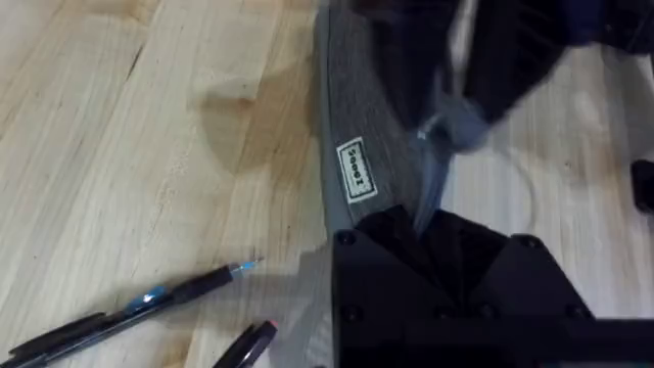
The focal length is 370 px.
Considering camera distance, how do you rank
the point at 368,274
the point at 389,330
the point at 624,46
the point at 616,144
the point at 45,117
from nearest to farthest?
the point at 389,330 → the point at 368,274 → the point at 45,117 → the point at 616,144 → the point at 624,46

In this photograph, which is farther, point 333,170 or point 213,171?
point 213,171

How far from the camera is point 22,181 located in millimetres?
232

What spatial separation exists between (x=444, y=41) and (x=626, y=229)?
0.759ft

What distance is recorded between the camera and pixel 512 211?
0.930 ft

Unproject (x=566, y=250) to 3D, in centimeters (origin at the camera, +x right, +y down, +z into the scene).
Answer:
(18.3, 4.8, 28.0)

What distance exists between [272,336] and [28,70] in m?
0.24

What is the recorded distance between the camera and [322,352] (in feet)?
0.75

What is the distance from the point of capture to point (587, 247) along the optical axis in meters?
0.28

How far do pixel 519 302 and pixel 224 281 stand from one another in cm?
16.2

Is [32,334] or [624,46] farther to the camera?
[624,46]

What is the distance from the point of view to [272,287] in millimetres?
236

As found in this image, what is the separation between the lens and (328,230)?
0.819 ft

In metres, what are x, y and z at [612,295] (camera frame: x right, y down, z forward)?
(0.212, 0.080, 0.274)

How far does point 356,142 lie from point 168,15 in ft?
0.63

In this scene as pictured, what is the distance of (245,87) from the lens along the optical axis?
280mm

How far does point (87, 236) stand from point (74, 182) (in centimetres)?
3.7

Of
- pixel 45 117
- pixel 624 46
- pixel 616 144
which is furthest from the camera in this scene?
pixel 624 46

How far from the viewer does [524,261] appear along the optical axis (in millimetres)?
146

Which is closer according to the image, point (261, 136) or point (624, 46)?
point (261, 136)

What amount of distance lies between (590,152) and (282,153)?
0.26 metres

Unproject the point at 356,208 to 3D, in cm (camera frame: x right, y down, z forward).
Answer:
(1.8, 1.1, 20.8)

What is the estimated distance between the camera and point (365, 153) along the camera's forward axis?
20.6 centimetres
